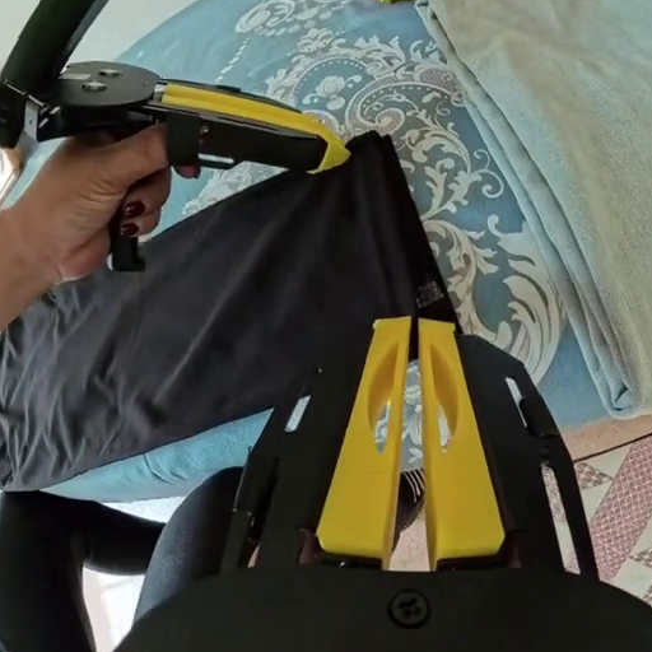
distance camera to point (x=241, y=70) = 42 centimetres
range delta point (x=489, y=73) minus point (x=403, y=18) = -13 centimetres
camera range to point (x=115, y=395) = 32 centimetres
